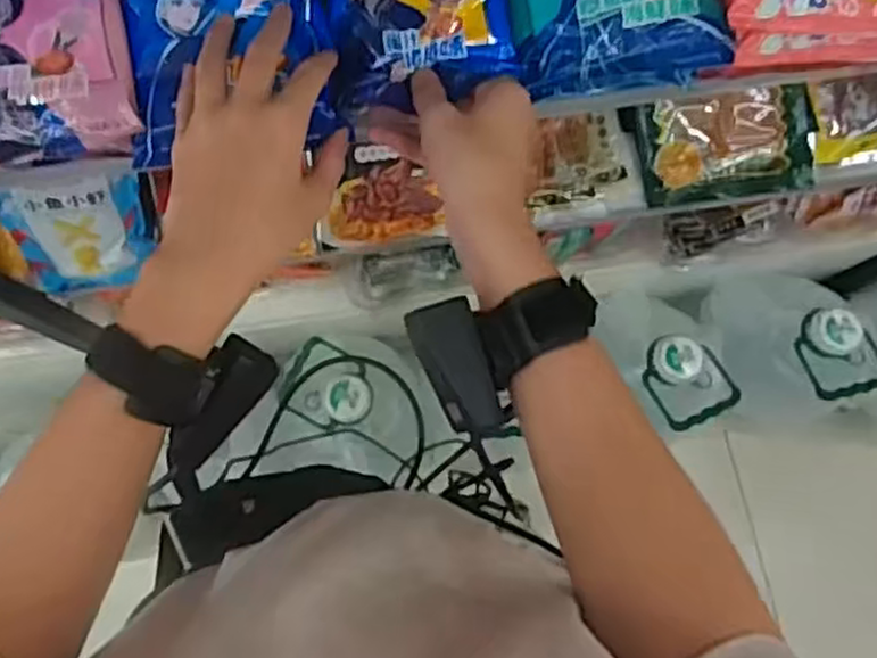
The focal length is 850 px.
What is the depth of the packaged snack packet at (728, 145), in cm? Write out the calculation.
Endpoints: (635, 150), (813, 124)
True size ≈ 18.9 cm
Apparent size = √((813 − 635)² + (150 − 124)²) = 180 px
Depth = focal length × true size ÷ apparent size = 850 × 18.9 ÷ 180 = 89.2 cm
